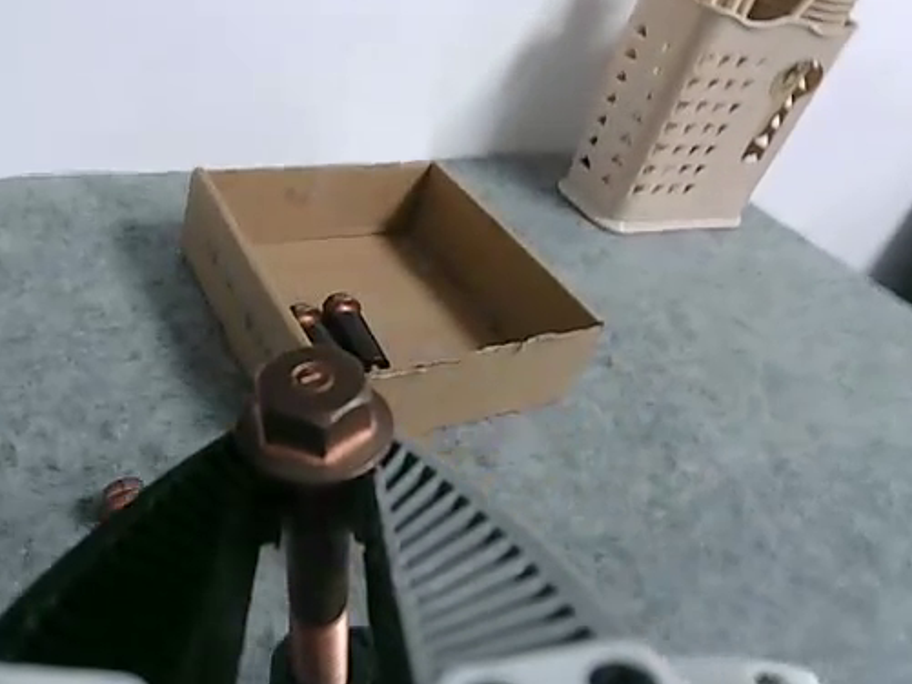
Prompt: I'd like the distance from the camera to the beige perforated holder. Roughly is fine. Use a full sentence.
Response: The estimated depth of the beige perforated holder from the camera is 571 mm.

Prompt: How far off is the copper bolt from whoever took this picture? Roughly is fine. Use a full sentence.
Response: The distance between the lens and the copper bolt is 112 mm.

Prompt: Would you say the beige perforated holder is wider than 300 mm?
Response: Nope

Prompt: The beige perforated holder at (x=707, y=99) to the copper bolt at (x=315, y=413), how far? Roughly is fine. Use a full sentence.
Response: The straight-line distance between the beige perforated holder and the copper bolt is 549 mm.

